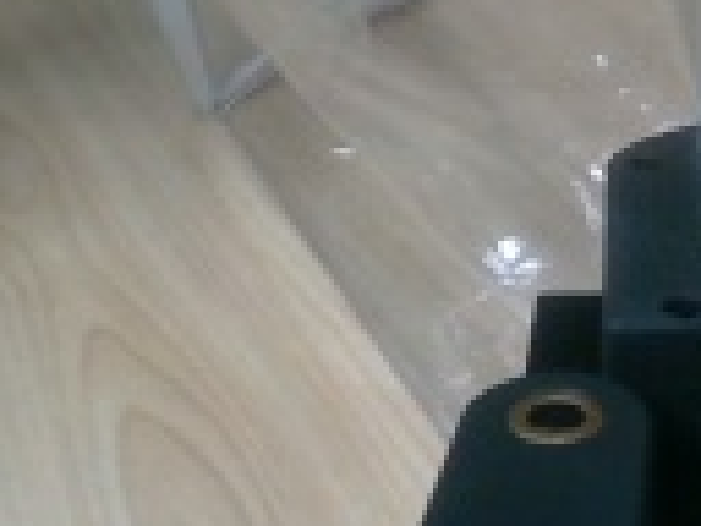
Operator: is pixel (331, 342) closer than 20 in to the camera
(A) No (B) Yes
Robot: B
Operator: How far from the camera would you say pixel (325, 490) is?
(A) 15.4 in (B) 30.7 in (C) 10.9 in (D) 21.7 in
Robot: C
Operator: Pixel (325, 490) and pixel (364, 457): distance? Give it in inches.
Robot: 0.4 in
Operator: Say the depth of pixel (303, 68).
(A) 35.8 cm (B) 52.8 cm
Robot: A
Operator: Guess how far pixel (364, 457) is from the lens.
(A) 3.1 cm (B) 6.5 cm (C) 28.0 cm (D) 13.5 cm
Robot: C
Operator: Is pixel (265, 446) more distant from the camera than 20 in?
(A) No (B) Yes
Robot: A
